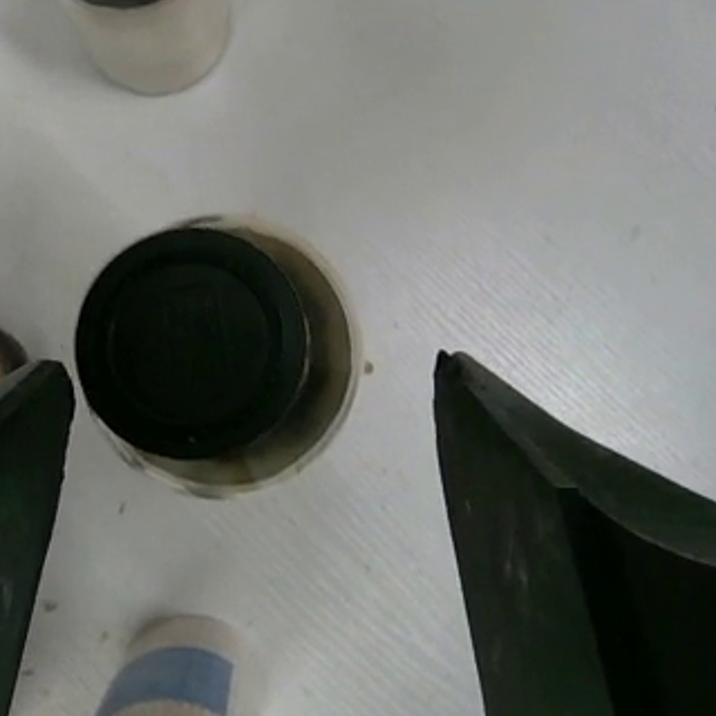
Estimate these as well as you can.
**Question:** Does the cap seen at (191, 350) lie closer than 2 cm to the tips of the claw? Return a boolean.
**Answer:** false

